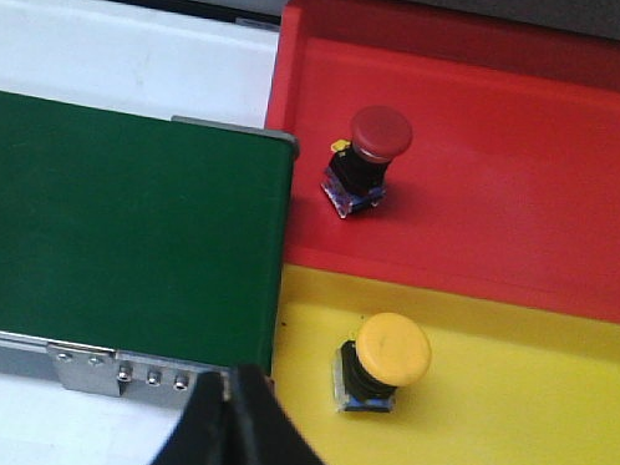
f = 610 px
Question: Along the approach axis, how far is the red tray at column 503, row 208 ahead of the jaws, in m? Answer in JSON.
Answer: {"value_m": 0.330}

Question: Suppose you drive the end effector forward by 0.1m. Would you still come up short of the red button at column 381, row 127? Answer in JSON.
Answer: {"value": true}

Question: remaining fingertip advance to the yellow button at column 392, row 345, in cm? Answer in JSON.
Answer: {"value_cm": 17.6}

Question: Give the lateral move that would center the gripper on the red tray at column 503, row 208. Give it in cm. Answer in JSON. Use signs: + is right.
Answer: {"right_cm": 19.6}

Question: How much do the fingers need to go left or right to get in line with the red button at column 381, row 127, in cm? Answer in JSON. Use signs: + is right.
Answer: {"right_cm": 9.0}

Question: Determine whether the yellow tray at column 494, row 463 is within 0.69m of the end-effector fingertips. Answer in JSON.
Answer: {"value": true}

